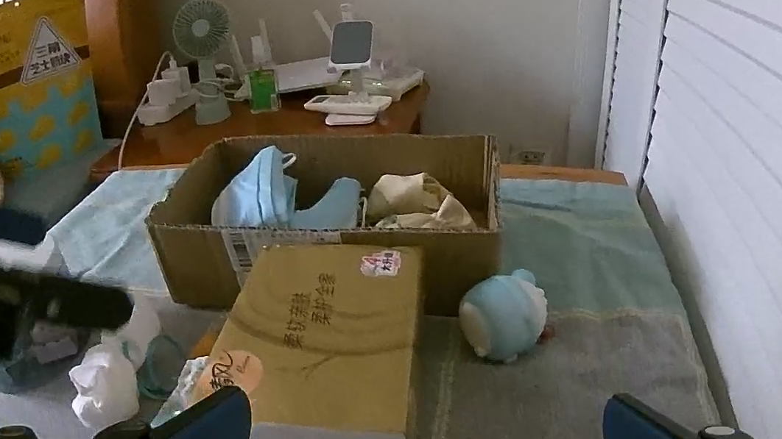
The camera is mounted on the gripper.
(1) Shove the light blue plush toy away from the yellow tissue pack: does it go right or left in this picture?
Solution: right
(2) Which side of the light blue plush toy, right or left from the camera's view, can a gripper come in from sideways with no risk of bumping the yellow tissue pack?
Solution: right
